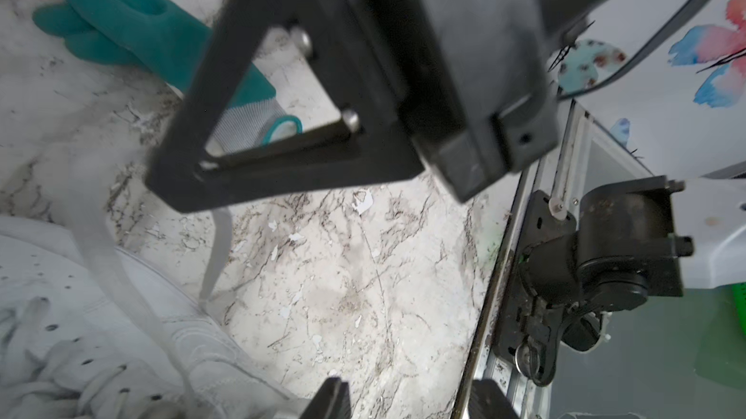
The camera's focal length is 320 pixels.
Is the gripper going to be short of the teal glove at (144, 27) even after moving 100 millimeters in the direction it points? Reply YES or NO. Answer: YES
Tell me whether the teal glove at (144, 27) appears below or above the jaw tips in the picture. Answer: above
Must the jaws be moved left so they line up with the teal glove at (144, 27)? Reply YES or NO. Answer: YES
